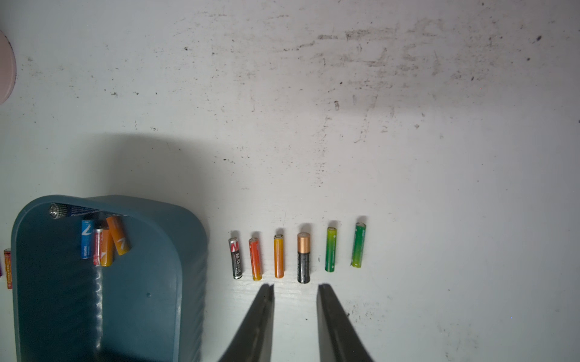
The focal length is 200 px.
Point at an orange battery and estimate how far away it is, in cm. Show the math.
Pixel: (107, 243)
Endpoints: (106, 266), (107, 228)
Apparent size = sqrt((107 - 106)^2 + (266 - 228)^2) = 38 px
True size ≈ 4.2 cm
Distance from the camera = focal length * true size / apparent size = 200 * 4.2 / 38 = 22.1 cm
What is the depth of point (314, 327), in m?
0.232
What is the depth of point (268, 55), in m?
0.207
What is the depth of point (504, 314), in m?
0.212
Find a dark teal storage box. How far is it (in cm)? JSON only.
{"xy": [125, 311], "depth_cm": 25.0}
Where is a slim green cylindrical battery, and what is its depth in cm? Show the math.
Pixel: (331, 231)
Endpoints: (329, 271), (332, 227)
Apparent size = sqrt((332 - 329)^2 + (271 - 227)^2) = 44 px
True size ≈ 4.5 cm
Distance from the camera = focal length * true size / apparent size = 200 * 4.5 / 44 = 20.5 cm
